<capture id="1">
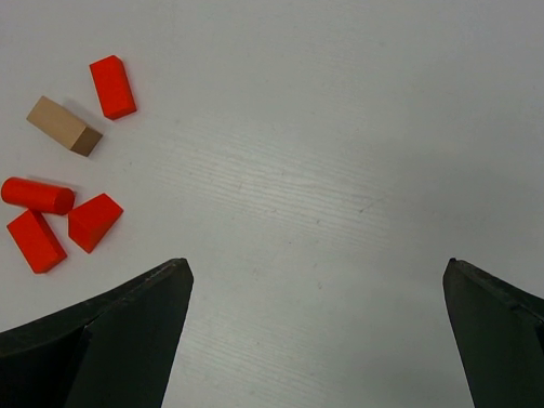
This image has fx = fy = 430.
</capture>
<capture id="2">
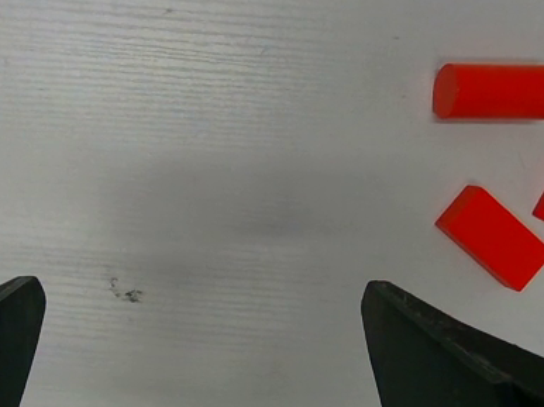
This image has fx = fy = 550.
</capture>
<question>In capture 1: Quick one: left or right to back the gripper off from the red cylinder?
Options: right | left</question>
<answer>right</answer>
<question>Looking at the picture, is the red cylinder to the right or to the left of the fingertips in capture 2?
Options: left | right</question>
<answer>right</answer>
